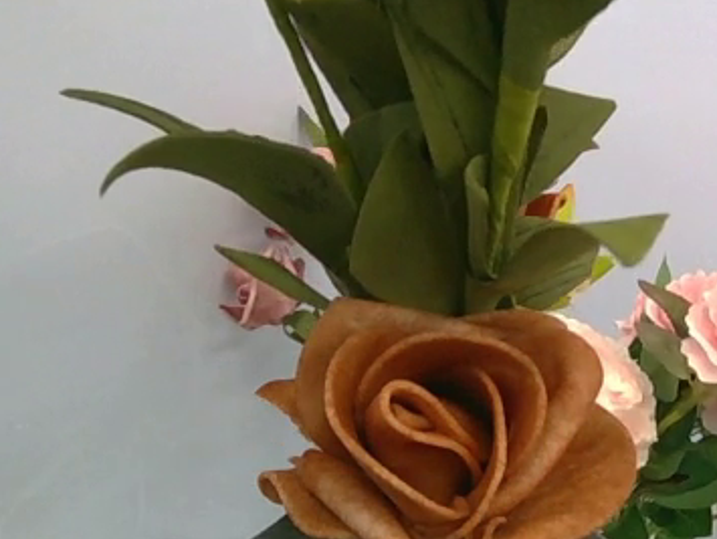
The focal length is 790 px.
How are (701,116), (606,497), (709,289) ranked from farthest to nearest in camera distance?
(701,116) > (709,289) > (606,497)

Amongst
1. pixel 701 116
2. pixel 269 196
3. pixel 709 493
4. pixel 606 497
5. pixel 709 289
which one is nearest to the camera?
pixel 606 497

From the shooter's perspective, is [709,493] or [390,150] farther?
[709,493]

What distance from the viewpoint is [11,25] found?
296mm

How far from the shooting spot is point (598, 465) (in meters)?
0.09

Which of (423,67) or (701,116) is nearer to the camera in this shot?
(423,67)

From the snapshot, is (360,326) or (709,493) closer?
(360,326)

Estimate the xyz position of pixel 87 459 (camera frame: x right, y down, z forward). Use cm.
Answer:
(-13.2, 9.4, 39.8)

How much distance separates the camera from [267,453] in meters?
0.53

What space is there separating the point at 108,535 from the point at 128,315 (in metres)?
0.13

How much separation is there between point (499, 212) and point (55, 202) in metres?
0.28

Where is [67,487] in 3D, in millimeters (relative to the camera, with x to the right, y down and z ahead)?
(-141, 107, 395)

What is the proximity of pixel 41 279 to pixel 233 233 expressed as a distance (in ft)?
0.36

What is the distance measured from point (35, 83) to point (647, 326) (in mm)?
252

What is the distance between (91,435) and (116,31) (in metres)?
0.19

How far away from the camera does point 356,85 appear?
0.342 ft

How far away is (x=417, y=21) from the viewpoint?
0.287ft

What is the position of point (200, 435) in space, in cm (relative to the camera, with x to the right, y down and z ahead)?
(-9.1, 9.7, 46.6)

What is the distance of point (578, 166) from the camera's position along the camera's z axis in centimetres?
59.2

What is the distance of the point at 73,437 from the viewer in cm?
38.6

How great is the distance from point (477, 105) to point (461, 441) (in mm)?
39

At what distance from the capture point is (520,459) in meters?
0.09

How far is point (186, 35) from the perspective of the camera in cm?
35.9
